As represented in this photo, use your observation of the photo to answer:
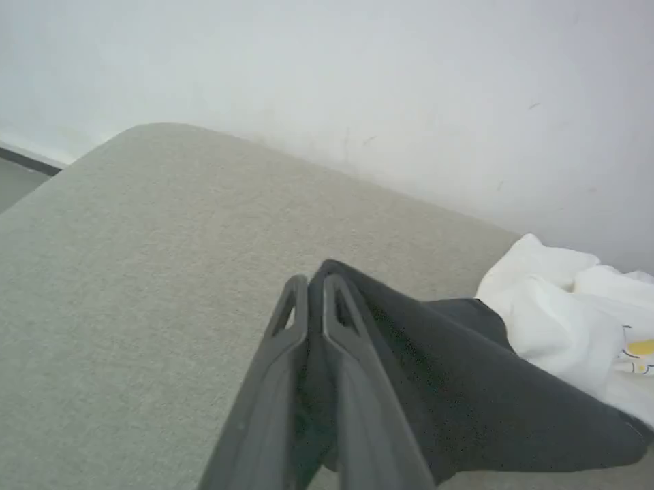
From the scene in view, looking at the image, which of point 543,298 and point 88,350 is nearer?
point 88,350

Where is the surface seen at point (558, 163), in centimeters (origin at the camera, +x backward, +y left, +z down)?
(-48.6, -34.0, -11.9)

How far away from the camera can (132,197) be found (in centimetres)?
35.8

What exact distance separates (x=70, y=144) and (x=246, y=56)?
48.2cm

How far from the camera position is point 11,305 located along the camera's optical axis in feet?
0.83

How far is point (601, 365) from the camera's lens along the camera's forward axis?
0.25 metres

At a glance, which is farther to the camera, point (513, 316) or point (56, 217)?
point (56, 217)

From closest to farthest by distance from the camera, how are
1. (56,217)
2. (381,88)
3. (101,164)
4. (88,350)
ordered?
(88,350) < (56,217) < (101,164) < (381,88)

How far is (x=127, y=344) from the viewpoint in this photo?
245mm

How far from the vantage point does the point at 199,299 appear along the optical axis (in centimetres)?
28.0

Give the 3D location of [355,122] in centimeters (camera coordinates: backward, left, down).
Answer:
(-52.1, -4.3, -19.1)

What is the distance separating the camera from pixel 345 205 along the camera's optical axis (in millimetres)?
420

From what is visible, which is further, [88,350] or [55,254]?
[55,254]

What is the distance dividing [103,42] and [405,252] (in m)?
0.58

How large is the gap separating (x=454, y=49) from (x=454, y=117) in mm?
91

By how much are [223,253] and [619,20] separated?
50.6 centimetres

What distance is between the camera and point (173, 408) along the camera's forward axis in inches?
8.82

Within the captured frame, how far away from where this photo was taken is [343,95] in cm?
49.8

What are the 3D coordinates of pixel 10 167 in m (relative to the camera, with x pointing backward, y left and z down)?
(-0.859, 0.839, -0.207)

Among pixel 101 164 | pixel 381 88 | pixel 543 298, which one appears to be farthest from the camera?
pixel 381 88

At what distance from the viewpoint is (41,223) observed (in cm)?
31.4

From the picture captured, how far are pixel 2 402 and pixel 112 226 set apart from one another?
0.16 meters

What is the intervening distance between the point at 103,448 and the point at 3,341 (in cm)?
11.5
